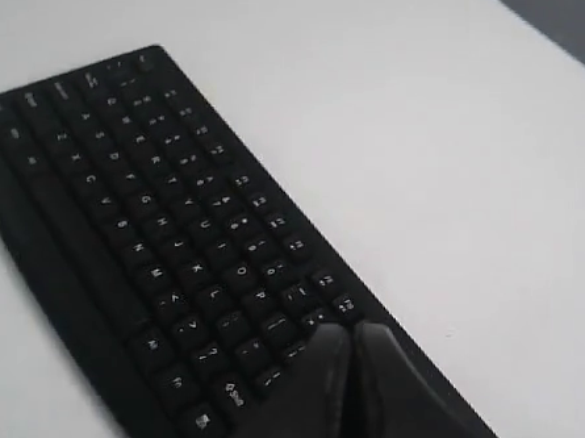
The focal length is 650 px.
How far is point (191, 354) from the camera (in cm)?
32.3
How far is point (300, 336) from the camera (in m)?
0.337
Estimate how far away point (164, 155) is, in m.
0.396
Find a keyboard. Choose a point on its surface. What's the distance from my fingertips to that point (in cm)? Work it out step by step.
Where the fingertips would meet: at (350, 407), depth ≈ 12.0 cm
Keyboard: at (183, 280), depth ≈ 34.5 cm
Forward = object depth - fingertip depth = 34.5 - 12.0 = 22.5 cm
Right of the fingertips ≈ -8.6 cm
Down from the fingertips ≈ -0.4 cm
Distance = √(forward² + right² + down²) = √(22.5² + (-8.6)² + (-0.4)²) = 24.1 cm
